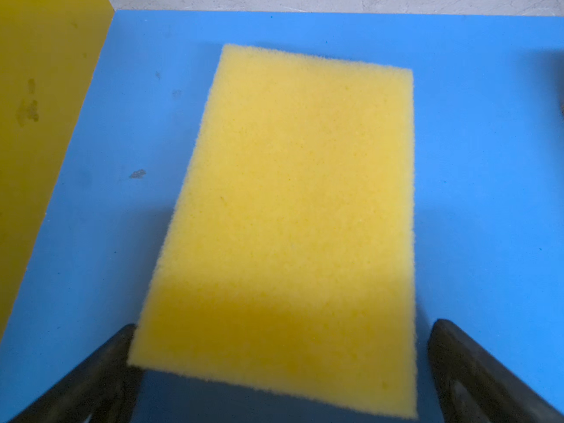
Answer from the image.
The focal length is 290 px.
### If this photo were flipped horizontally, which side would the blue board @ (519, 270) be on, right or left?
left

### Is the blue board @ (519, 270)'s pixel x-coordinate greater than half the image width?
yes

